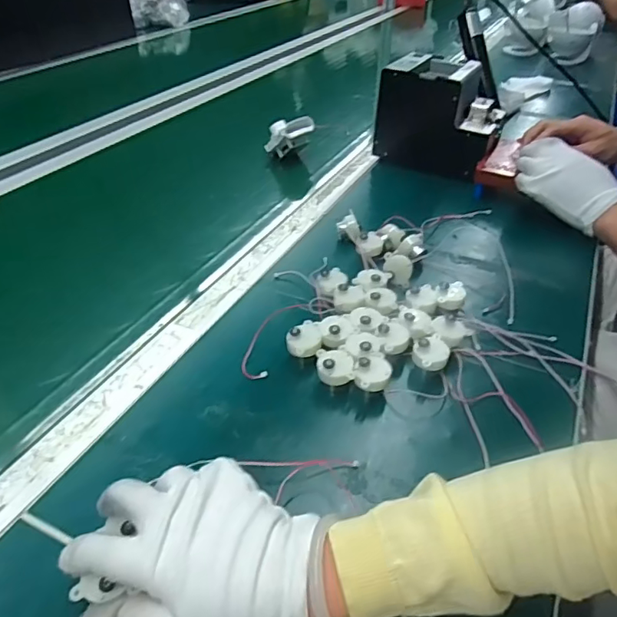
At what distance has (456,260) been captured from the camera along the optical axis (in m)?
0.651

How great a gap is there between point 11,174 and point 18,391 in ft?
1.240

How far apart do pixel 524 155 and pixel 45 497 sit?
2.200 feet

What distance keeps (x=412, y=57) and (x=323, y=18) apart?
175.1 cm

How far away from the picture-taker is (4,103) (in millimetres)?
1288

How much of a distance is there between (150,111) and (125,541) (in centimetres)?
99.8

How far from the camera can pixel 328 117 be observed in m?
2.817

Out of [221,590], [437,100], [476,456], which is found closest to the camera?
[221,590]

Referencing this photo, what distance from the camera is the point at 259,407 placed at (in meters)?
0.462

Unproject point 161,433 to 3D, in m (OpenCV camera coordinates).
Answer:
(-0.120, 0.103, 0.433)

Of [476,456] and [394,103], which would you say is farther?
[394,103]

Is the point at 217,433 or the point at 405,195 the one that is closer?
the point at 217,433

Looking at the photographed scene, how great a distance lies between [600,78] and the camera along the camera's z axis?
1245 mm

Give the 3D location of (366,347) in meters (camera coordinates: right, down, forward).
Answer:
(0.052, 0.035, 0.473)

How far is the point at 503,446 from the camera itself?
426 millimetres

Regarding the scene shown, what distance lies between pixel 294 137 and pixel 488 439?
58.1 cm

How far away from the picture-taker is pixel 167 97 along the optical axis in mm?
1150

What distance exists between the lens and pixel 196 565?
291mm

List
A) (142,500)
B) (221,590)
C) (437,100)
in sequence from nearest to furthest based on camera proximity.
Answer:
1. (221,590)
2. (142,500)
3. (437,100)

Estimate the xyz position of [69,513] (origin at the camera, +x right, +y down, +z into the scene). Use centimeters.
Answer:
(-17.0, 14.5, 37.5)

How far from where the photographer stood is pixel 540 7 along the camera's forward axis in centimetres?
139.0

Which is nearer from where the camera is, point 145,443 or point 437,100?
point 145,443

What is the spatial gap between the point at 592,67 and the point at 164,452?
137.9cm
